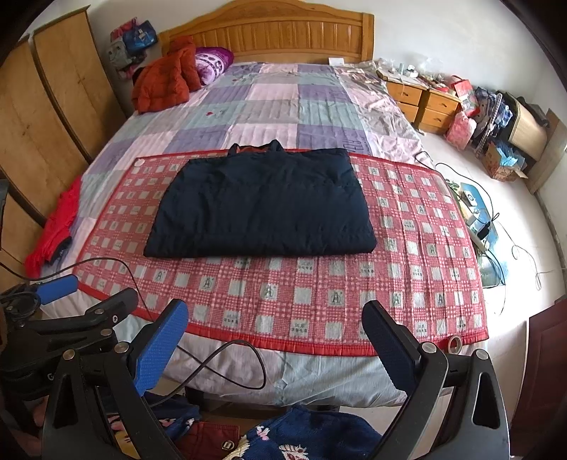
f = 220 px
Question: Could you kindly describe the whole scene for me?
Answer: The view looks down on a bed with a wooden headboard and a pastel checked cover, with a dark folded-looking fabric item laid on a red and white patterned cloth. Black gripper arms with blue parts reach in from the bottom, and a person's clothed lap seems to be visible between them. Wooden cupboard doors stand on the left, while a small wooden drawer unit, bags, cables and assorted clutter are on the right.

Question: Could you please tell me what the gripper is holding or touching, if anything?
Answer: Nothing; its jaws look empty.

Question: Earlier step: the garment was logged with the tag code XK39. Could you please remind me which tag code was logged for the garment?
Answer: XK39

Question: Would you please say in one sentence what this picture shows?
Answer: A robot's grippers are in front of a bed, where a dark piece of fabric lies on a red and white patterned cloth.

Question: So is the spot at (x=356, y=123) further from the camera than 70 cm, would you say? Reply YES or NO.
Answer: YES

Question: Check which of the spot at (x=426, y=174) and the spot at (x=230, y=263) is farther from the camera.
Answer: That would be the spot at (x=426, y=174).

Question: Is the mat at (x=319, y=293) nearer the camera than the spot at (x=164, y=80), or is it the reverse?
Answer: That would be the mat.

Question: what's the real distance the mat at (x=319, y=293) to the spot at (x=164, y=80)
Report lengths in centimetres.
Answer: ~168.5 cm

